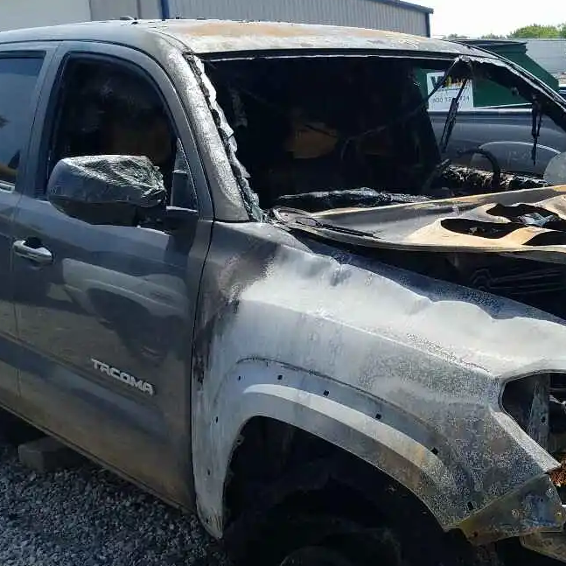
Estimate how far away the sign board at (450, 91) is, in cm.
432.8
